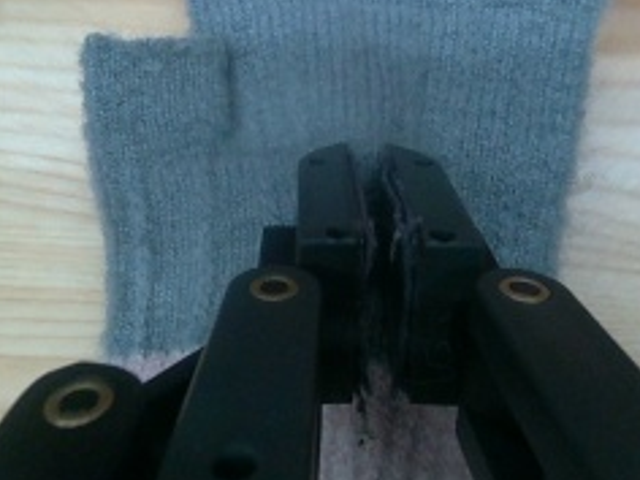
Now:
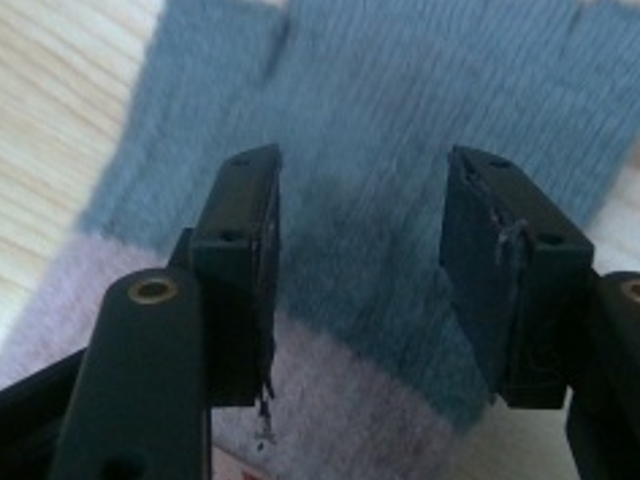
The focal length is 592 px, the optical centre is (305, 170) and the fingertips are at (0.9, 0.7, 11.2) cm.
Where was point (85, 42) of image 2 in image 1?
[66, 149]
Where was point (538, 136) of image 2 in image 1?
[498, 69]
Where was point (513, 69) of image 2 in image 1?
[450, 7]
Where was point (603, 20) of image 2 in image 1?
out of view
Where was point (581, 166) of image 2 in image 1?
[550, 83]
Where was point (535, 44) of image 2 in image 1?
out of view
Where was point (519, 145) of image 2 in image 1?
[482, 86]
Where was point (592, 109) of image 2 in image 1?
[541, 21]
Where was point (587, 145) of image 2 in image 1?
[548, 59]
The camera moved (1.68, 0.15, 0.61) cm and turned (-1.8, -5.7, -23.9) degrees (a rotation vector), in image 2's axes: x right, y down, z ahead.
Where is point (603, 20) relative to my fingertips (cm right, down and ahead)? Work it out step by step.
Match in image 1: out of view, so can't triangulate
Depth ≈ 12.0 cm
Right of the camera = (x - centre x) * depth / focal length = (603 - 305) * 12.0 / 592 = 6.0 cm
Down from the camera = (y - centre y) * depth / focal length = (20 - 170) * 12.0 / 592 = -3.0 cm
From the fingertips = (right, down, depth) - fingertips = (6.0, -3.0, 12.0) - (0.9, 0.7, 11.2) = (5.1, -3.7, 0.8) cm
Is that point where the fingertips would close? no
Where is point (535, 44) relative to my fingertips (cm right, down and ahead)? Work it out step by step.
Match in image 1: out of view, so can't triangulate
Depth ≈ 11.7 cm
Right of the camera = (x - centre x) * depth / focal length = (535 - 305) * 11.7 / 592 = 4.5 cm
Down from the camera = (y - centre y) * depth / focal length = (44 - 170) * 11.7 / 592 = -2.5 cm
From the fingertips = (right, down, depth) - fingertips = (4.5, -2.5, 11.7) - (0.9, 0.7, 11.2) = (3.6, -3.2, 0.5) cm
Is that point where the fingertips would close? no
